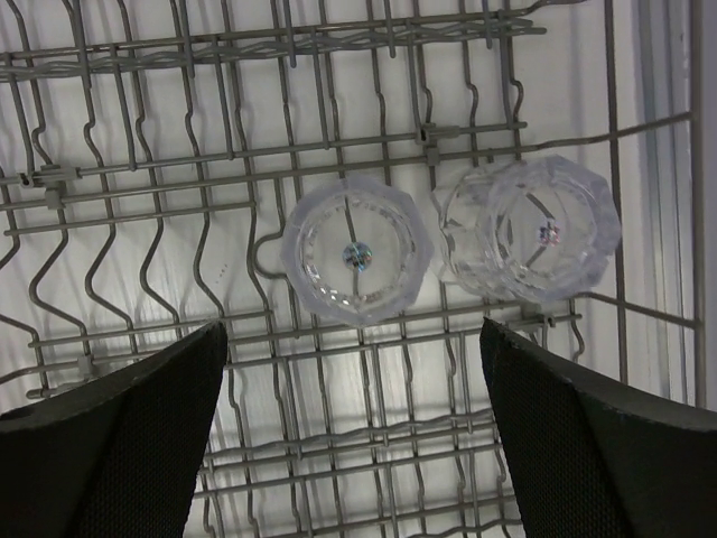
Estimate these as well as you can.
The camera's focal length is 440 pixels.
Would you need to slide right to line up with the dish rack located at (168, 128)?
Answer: no
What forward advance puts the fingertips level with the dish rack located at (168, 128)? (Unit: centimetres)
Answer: 15.7 cm ahead.
